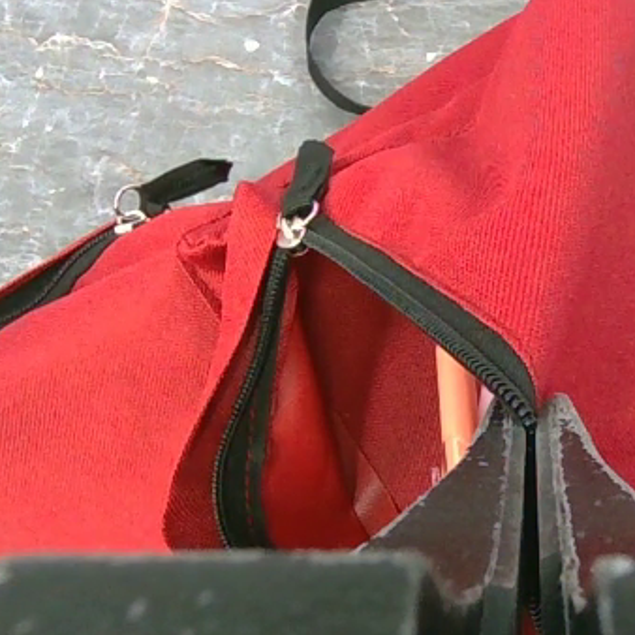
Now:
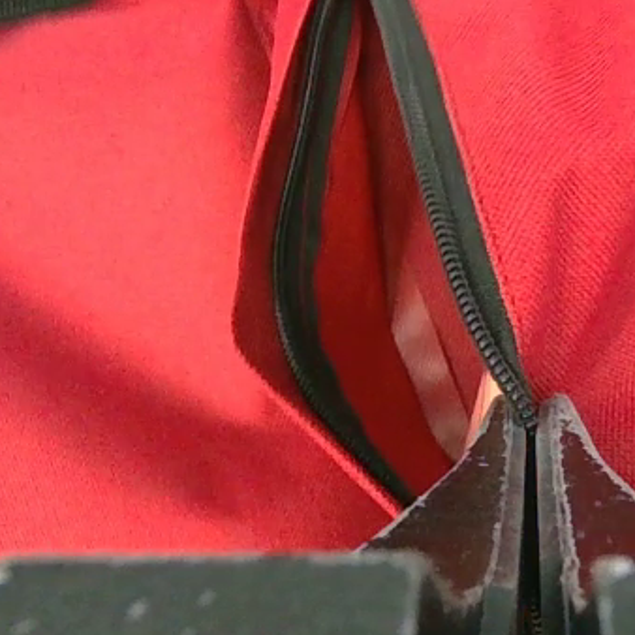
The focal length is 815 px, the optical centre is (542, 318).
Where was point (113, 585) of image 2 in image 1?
on the gripper
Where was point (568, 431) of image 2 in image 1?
on the gripper
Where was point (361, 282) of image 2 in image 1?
[274, 492]
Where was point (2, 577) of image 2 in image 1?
on the gripper
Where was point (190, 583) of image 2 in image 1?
on the gripper
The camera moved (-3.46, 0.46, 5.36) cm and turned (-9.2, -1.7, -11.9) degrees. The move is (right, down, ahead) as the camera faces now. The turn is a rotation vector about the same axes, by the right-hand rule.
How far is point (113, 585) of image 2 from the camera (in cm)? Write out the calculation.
In image 1: it moves with the camera, so can't triangulate
Estimated depth: about 3.4 cm
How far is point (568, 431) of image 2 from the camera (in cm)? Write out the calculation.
In image 1: it moves with the camera, so can't triangulate
Estimated depth: about 12.1 cm
